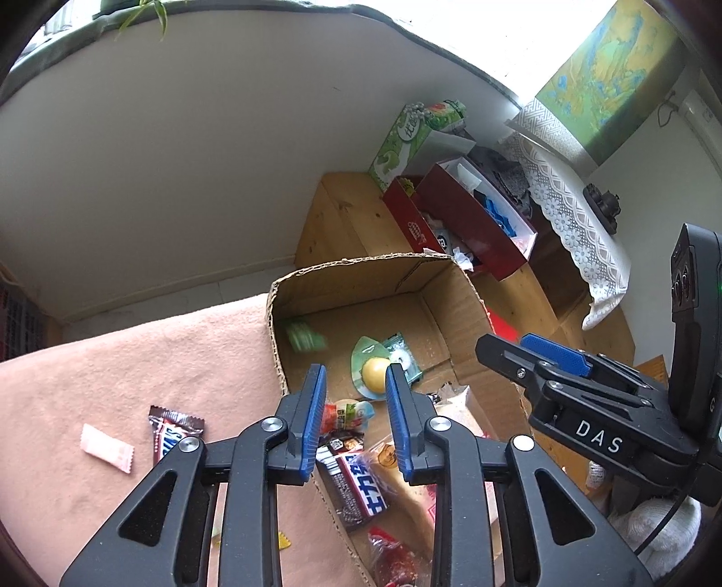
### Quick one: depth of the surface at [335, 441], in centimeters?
18

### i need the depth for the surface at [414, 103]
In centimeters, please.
56

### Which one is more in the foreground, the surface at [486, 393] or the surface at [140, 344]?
surface at [140, 344]

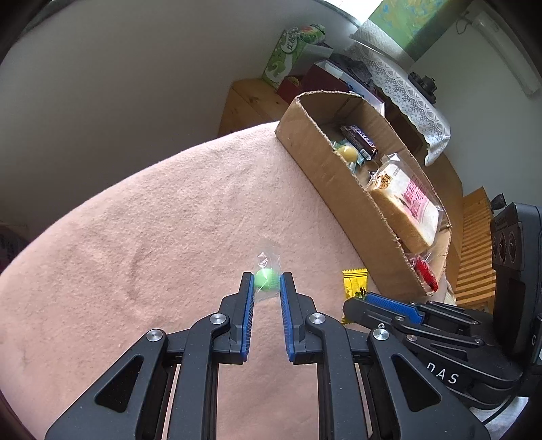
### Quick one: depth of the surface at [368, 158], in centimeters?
27

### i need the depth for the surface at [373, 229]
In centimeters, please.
18

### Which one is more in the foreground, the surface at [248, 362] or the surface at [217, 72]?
surface at [248, 362]

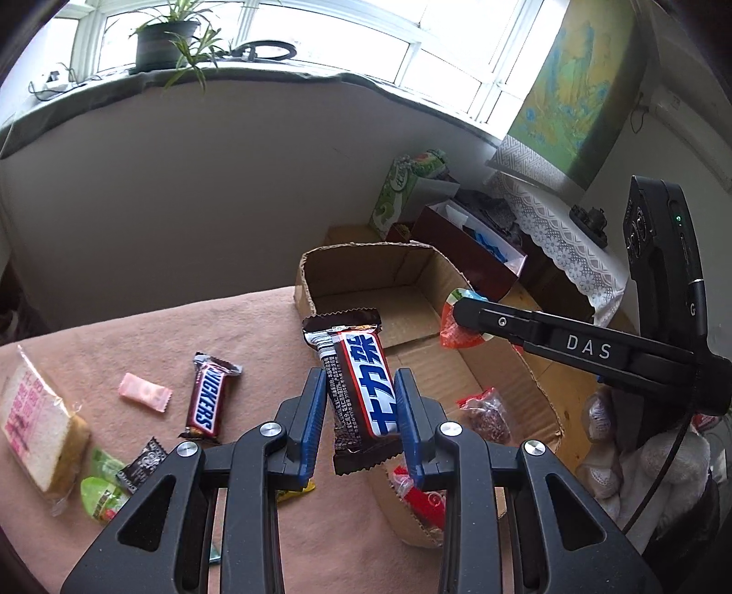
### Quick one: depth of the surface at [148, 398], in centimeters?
17

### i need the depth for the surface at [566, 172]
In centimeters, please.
116

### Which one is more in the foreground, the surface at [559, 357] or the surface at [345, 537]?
surface at [559, 357]

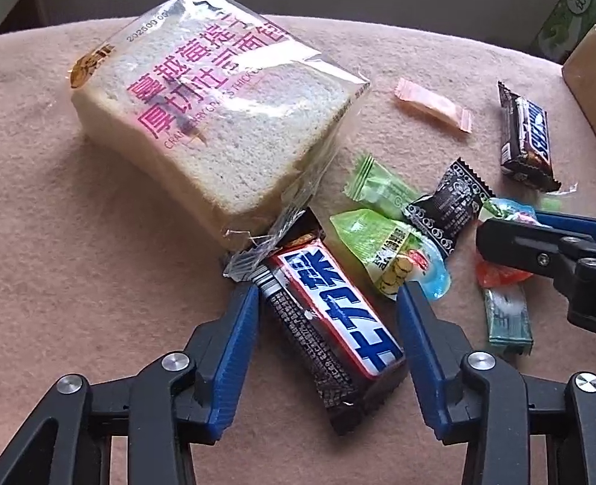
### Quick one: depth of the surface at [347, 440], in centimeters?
12

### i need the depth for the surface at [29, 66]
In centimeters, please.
16

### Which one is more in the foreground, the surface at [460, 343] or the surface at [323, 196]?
surface at [460, 343]

